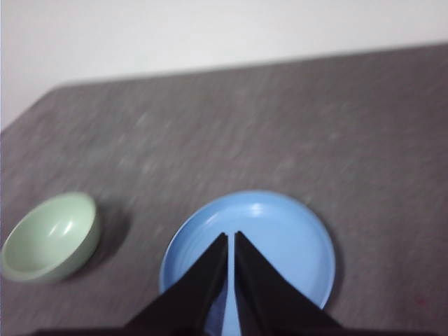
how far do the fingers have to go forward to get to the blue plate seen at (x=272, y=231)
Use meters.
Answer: The blue plate seen at (x=272, y=231): 0.239 m.
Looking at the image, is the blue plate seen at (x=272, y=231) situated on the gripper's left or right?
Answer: From what I can see, right.
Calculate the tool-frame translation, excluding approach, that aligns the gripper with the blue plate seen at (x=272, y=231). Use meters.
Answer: Go 0.054 m right and 0.149 m down.
